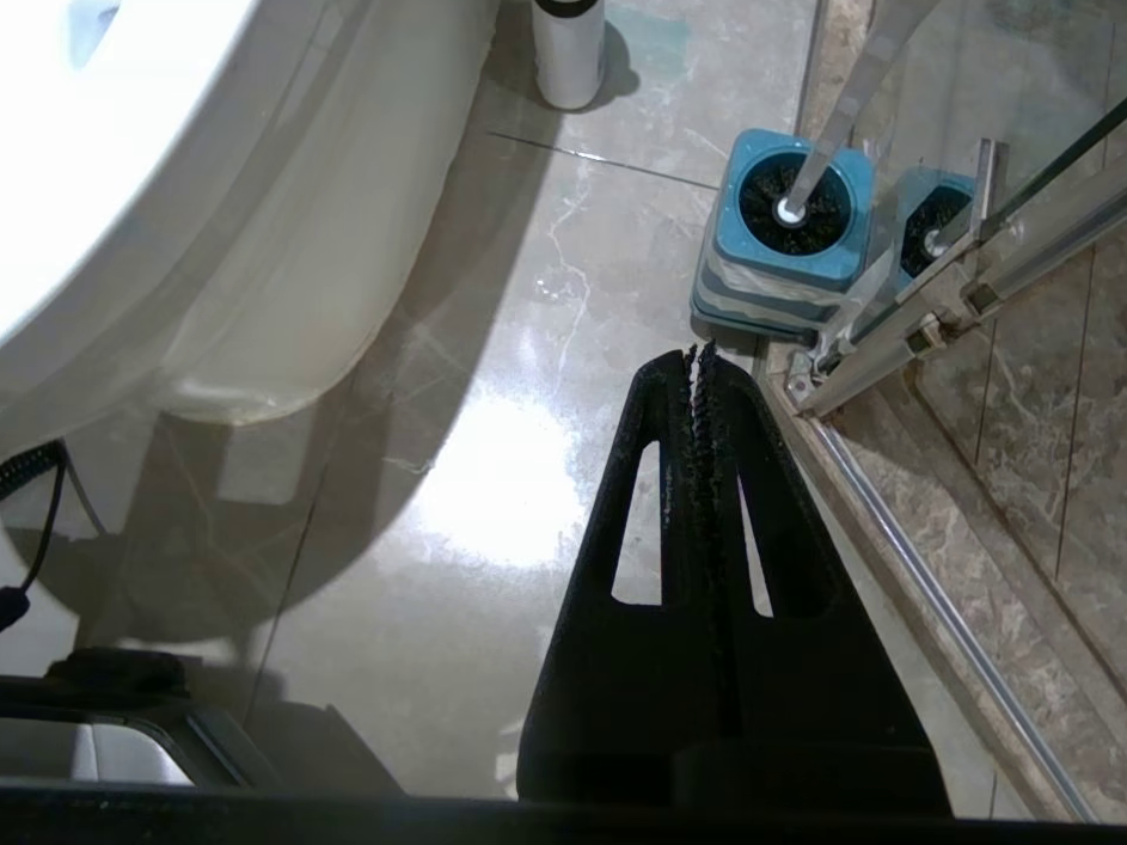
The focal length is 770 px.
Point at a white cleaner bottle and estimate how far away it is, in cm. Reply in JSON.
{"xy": [559, 87], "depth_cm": 68.9}
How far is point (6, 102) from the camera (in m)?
0.450
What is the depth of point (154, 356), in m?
0.349
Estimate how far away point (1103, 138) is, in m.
0.272
